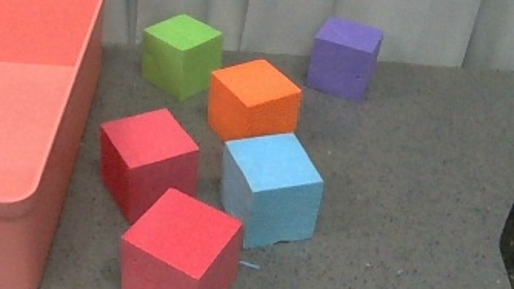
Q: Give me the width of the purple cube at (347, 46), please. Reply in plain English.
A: Best guess: 6.4 cm.
